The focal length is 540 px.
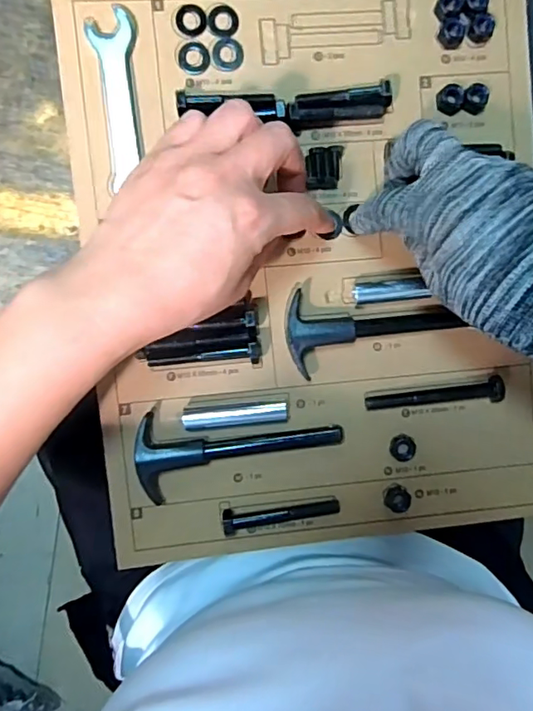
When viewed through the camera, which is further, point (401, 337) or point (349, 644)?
point (401, 337)

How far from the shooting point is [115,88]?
0.344 m

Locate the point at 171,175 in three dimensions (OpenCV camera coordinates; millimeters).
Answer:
(-47, -90, 274)

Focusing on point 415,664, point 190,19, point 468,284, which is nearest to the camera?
point 415,664

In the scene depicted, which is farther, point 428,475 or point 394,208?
point 428,475

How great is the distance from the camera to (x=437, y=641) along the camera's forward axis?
24.1 centimetres

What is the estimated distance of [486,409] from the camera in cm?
35.5

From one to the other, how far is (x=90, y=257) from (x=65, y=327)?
39mm

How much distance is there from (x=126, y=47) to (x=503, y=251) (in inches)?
10.25

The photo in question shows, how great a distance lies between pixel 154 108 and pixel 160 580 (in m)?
0.339

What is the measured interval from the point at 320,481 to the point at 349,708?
153mm

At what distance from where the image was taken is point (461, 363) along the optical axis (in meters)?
0.356

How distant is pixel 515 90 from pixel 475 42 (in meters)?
0.041

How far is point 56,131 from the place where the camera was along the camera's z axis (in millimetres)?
353

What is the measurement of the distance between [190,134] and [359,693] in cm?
27.5

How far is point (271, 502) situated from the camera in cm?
35.8

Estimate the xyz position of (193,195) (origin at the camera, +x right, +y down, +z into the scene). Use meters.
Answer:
(-0.035, -0.078, 0.267)

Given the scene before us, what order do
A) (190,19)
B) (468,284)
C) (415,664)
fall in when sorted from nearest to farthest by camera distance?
1. (415,664)
2. (468,284)
3. (190,19)

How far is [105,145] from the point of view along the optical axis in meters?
0.348

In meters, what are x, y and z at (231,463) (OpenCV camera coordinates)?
(-0.023, 0.071, 0.357)

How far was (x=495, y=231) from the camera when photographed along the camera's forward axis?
0.251 meters

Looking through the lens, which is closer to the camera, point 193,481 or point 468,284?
point 468,284

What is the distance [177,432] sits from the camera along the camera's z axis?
35.9 centimetres
